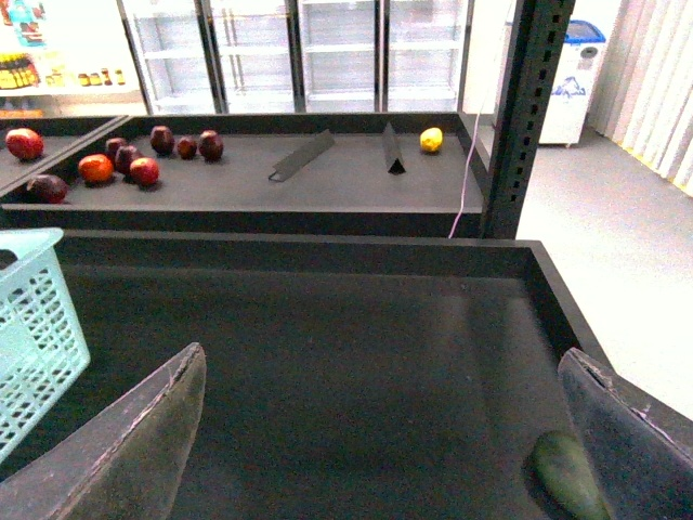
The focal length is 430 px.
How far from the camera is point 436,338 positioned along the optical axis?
67.8 centimetres

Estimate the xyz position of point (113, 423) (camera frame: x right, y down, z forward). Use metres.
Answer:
(-0.039, 0.027, 0.072)

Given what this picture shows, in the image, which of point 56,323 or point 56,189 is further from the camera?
point 56,189

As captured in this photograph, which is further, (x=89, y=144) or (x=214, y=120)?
(x=214, y=120)

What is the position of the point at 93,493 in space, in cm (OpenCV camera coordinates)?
(-3.7, 3.3, 6.2)

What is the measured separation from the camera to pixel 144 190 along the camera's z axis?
3.828ft

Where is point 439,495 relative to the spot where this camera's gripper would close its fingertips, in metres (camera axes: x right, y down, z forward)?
(0.093, 0.230, 0.368)

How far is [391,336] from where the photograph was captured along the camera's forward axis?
0.684m

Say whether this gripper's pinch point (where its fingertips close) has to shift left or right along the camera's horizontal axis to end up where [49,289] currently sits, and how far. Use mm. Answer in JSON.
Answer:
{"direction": "left", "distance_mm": 364}

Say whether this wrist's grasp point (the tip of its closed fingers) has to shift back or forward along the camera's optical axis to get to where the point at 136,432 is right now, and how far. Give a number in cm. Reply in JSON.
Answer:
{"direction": "back", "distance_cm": 2.9}

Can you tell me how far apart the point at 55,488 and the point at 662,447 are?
3.68 inches

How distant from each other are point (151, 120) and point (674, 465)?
5.700 feet

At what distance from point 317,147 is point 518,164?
782 millimetres

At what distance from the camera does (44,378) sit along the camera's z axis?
1.737 feet

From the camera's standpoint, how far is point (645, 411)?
0.076 meters

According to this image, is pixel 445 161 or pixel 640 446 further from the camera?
pixel 445 161

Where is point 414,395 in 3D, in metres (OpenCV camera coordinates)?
(0.092, 0.178, 0.585)

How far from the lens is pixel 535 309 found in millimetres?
725

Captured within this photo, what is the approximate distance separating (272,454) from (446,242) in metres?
0.476

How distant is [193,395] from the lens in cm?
9.1

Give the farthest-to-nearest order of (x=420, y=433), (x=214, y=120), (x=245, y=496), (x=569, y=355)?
(x=214, y=120), (x=420, y=433), (x=245, y=496), (x=569, y=355)

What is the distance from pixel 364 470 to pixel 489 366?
246 mm

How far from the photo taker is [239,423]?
551 mm

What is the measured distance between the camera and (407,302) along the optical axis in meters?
0.750

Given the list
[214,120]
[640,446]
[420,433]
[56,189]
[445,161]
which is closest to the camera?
[640,446]

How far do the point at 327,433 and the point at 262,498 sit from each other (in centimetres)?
10.6

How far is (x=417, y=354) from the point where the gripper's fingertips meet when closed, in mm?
569
